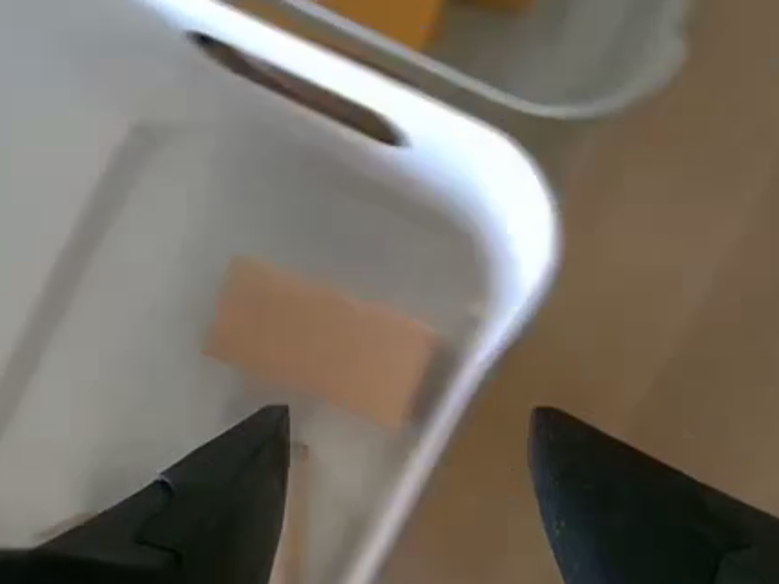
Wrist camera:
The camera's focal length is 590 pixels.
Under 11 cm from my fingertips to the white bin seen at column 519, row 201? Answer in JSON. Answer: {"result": true}
